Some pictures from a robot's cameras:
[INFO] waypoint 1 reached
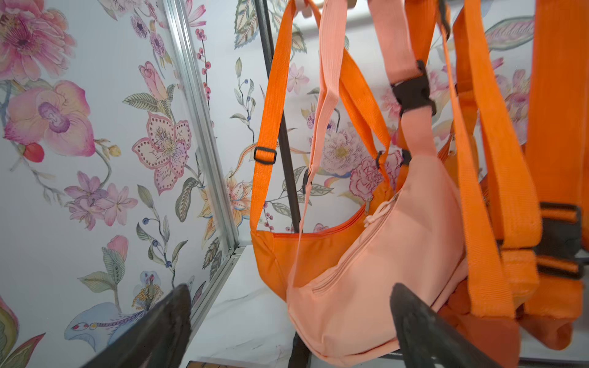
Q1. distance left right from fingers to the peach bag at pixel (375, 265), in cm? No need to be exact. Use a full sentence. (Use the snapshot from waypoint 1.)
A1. Measured left/right from the fingertips, the peach bag at pixel (375, 265) sits 12cm right.

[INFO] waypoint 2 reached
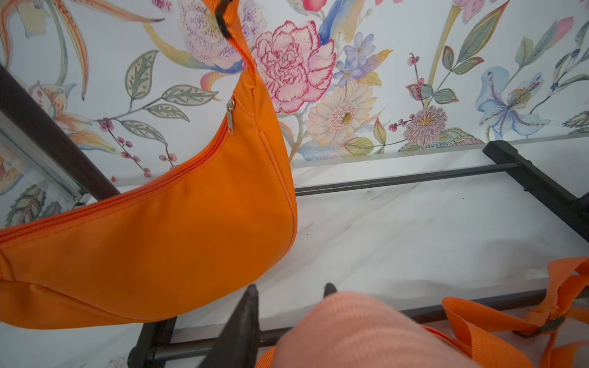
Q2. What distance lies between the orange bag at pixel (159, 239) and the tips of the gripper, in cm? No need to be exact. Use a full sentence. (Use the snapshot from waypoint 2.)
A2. The orange bag at pixel (159, 239) sits 16cm from the gripper's fingertips.

